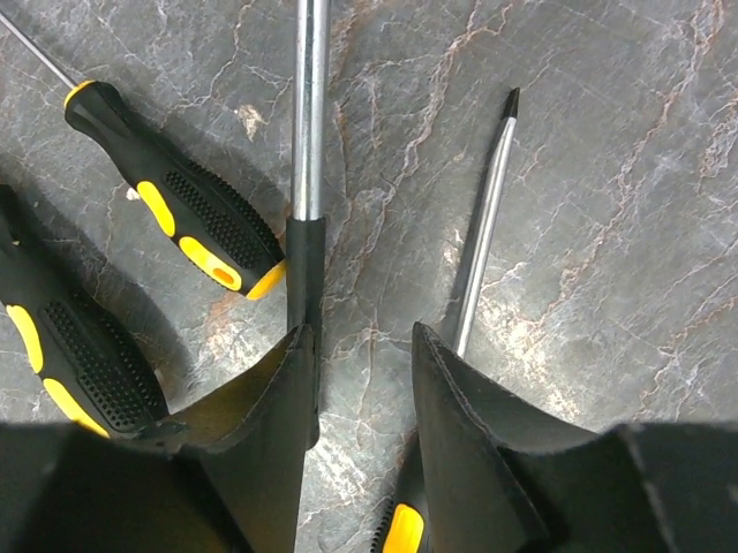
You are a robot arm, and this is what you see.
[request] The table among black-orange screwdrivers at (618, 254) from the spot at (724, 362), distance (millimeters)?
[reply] Roughly 57 mm.
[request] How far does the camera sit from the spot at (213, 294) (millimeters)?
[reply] Roughly 176 mm.
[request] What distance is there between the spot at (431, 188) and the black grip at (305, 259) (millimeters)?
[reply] Roughly 50 mm.
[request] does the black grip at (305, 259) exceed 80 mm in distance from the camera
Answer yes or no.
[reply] Yes.
